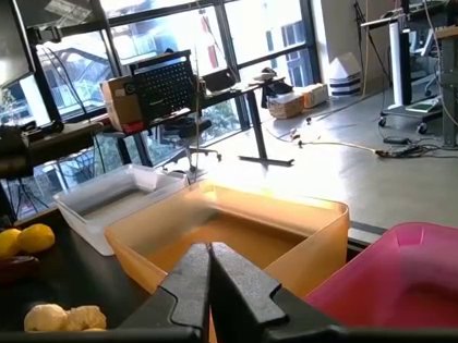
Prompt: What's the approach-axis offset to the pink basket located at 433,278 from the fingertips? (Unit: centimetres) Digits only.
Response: 15.4

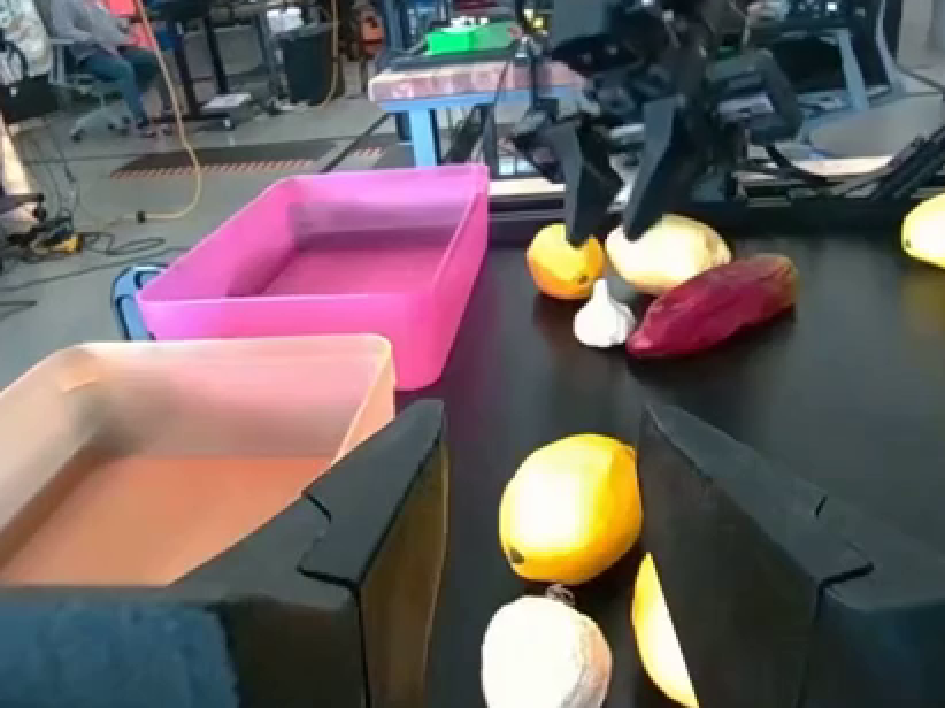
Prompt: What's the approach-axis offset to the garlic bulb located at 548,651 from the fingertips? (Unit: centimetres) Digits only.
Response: 8.6

